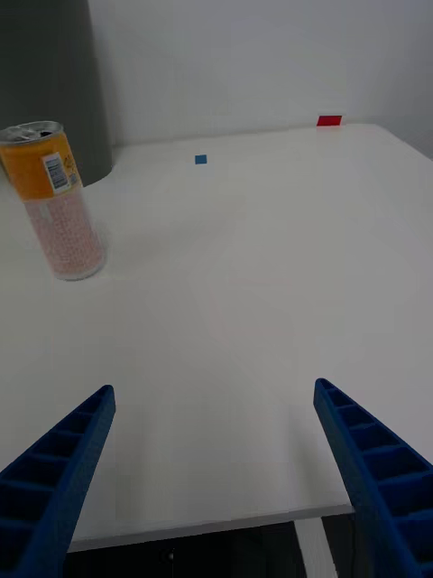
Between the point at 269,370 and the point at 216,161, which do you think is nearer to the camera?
the point at 269,370

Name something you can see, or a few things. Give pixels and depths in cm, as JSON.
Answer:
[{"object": "can", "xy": [59, 203], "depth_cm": 29.0}, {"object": "gray bin", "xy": [54, 82], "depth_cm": 41.9}]

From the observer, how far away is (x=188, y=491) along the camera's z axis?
191 mm

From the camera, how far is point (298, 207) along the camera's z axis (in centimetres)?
42.7

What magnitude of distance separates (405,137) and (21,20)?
658 mm

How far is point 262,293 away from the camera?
0.311 m

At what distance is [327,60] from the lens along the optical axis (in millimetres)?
587

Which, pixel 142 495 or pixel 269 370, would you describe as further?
pixel 269 370

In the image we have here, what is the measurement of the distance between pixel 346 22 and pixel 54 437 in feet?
2.287

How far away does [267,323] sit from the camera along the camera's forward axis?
0.928ft

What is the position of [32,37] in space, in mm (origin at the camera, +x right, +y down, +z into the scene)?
(-196, -276, 381)

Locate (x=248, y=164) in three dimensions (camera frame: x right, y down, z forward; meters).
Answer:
(0.054, -0.193, 0.538)

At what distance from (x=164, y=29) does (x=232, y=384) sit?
0.557 meters

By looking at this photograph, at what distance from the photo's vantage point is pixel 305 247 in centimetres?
36.2

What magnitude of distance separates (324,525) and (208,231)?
290 mm

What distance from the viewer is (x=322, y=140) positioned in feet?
1.977

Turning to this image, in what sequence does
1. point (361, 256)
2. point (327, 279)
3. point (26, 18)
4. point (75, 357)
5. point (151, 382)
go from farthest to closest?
point (26, 18) > point (361, 256) > point (327, 279) > point (75, 357) > point (151, 382)

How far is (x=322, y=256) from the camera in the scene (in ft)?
1.135
